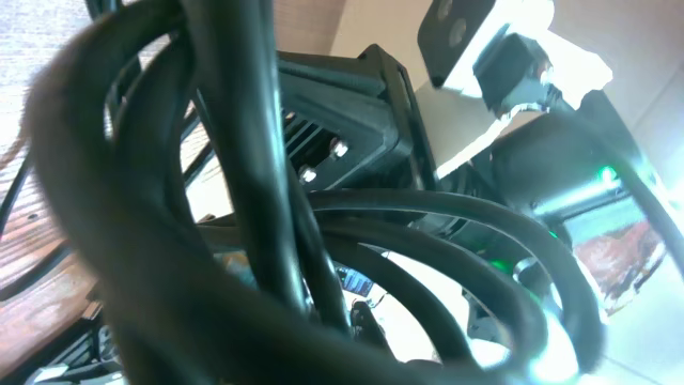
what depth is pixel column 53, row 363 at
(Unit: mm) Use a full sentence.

The z-distance from the camera to pixel column 53, row 363 is 345 mm.

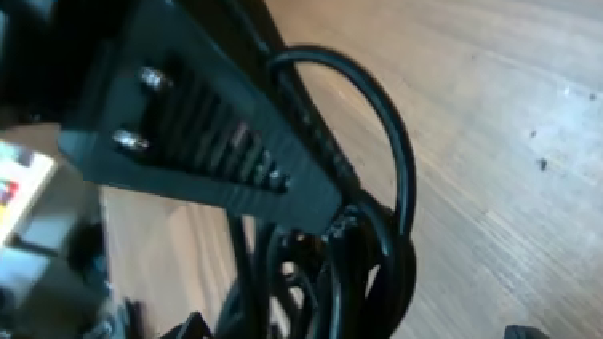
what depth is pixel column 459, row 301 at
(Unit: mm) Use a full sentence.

The z-distance from the camera to pixel column 459, row 301 is 310 mm.

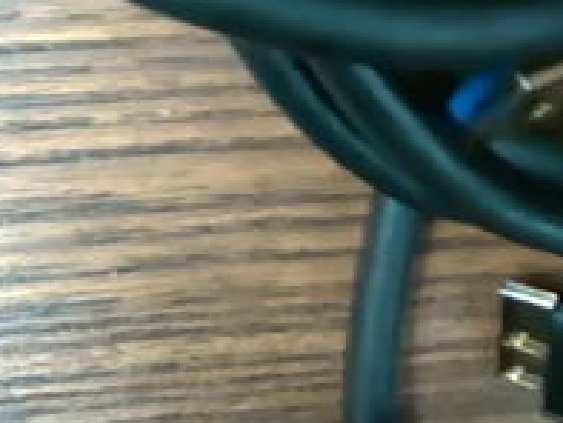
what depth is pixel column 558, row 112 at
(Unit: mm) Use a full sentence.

The z-distance from the camera to pixel column 558, row 112 is 81 mm.

